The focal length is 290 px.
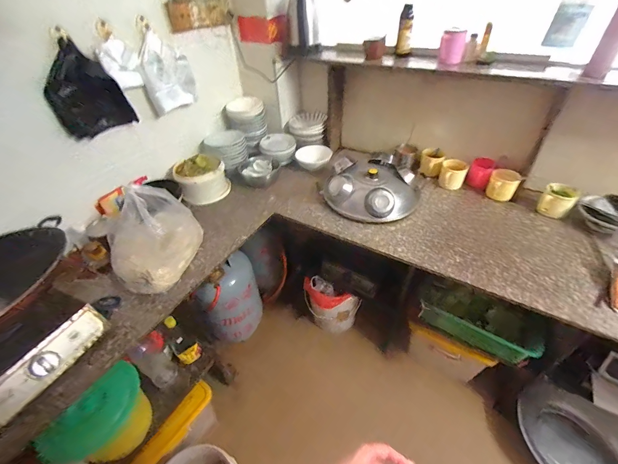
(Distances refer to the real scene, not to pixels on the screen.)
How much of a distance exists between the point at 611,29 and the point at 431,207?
671 millimetres

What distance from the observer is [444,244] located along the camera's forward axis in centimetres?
99.0

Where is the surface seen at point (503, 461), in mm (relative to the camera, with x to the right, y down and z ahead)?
(824, 969, 1238)

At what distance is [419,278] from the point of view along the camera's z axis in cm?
137.9

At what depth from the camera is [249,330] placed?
5.024 ft

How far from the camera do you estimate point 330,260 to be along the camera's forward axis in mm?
1538

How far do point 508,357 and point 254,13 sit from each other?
1.745 metres

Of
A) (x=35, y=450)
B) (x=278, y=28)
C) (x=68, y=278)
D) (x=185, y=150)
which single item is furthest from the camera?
(x=185, y=150)

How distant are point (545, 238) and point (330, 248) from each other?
877 mm

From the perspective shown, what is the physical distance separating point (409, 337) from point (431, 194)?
2.328 ft

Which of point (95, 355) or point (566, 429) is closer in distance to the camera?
point (95, 355)

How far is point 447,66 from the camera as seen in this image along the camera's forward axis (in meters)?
1.063

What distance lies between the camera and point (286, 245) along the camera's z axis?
5.115ft

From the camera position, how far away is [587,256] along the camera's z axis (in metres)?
0.912

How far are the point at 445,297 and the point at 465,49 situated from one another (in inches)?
37.47

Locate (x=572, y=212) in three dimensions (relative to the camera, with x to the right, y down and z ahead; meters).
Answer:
(0.941, -0.070, 1.037)

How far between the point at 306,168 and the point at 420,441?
1384 mm

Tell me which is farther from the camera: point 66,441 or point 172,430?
point 172,430

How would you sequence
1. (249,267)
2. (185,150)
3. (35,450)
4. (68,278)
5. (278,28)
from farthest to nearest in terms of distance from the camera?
(249,267) → (185,150) → (278,28) → (68,278) → (35,450)

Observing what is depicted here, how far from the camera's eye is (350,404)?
156.8 centimetres

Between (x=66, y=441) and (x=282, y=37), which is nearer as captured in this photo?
(x=66, y=441)

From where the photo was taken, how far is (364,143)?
1.485 metres

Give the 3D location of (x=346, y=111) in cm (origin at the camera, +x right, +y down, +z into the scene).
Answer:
(18.6, -58.7, 141.7)
